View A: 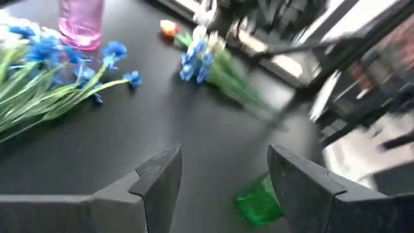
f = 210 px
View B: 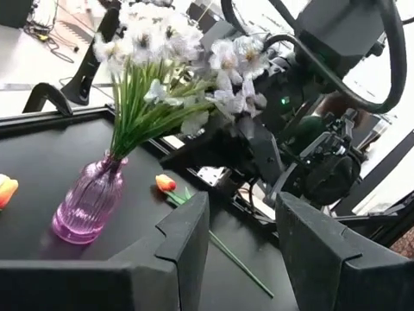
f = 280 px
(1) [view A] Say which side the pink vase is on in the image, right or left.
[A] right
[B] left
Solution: B
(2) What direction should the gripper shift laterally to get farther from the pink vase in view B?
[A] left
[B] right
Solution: B
